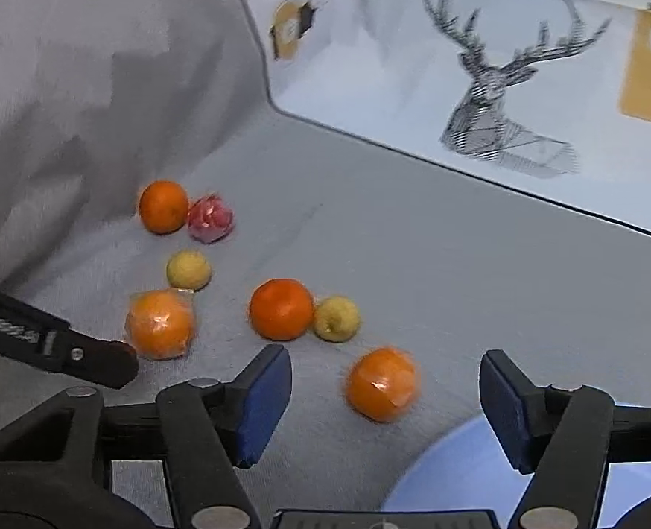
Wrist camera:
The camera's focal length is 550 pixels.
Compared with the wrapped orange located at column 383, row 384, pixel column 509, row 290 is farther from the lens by 83 mm.
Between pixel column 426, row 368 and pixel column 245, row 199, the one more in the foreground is pixel column 426, row 368.
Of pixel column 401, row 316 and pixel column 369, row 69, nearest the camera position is pixel column 401, row 316.
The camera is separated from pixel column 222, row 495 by 66 mm.
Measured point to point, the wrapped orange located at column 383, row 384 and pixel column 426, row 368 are 48 mm apart.
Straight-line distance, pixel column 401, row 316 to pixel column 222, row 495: 278 mm.
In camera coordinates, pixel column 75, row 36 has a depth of 327 mm.
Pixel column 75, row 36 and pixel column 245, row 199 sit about 177 mm from each other.
